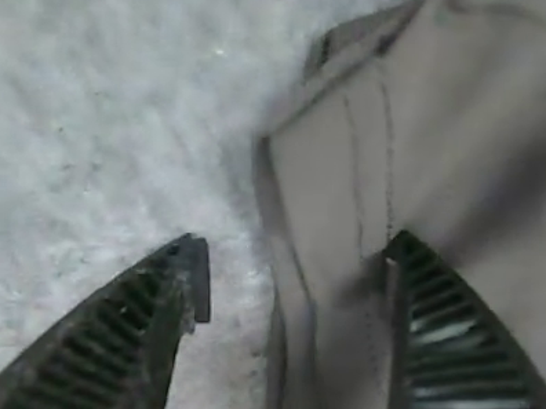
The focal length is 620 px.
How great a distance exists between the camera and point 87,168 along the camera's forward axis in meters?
0.110

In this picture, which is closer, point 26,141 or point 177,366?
point 26,141

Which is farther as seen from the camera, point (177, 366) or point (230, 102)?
point (177, 366)

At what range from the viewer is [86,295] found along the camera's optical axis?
4.84 inches

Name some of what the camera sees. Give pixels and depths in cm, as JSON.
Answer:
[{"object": "cloth", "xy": [509, 219], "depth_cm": 11.9}]

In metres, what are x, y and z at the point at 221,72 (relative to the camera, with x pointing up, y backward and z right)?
(0.022, -0.104, -0.009)

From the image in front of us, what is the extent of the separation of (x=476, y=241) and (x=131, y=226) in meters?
0.065

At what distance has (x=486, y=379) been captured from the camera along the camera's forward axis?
0.295 feet

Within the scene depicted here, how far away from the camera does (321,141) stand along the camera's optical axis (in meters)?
0.109

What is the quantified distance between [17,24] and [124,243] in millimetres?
44

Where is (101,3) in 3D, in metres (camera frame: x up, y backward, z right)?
(0.032, -0.097, -0.027)

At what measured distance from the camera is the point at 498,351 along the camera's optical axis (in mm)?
94

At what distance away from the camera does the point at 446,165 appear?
114 millimetres

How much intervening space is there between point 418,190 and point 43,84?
2.69 inches

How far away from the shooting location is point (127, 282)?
110 millimetres

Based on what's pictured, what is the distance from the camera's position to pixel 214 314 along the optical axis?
0.128 metres
